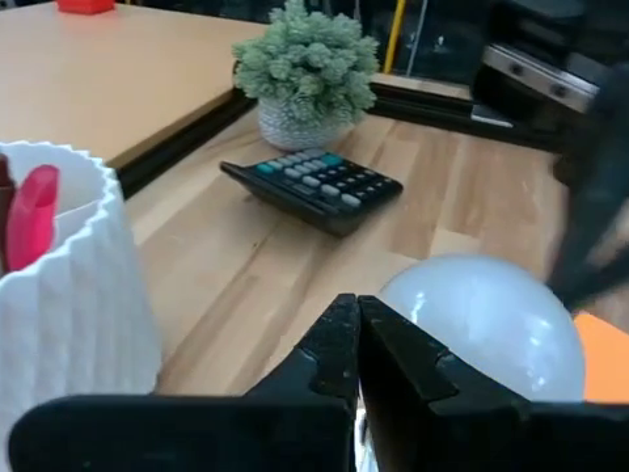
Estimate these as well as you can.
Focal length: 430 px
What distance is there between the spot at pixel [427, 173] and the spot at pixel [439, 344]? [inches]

approx. 16.1 in

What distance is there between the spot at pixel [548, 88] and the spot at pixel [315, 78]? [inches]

approx. 10.1 in

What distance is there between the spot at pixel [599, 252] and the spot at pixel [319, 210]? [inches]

approx. 8.9 in

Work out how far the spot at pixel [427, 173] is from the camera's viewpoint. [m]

approx. 0.463 m

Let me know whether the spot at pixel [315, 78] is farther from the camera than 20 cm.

yes

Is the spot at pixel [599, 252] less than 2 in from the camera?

no

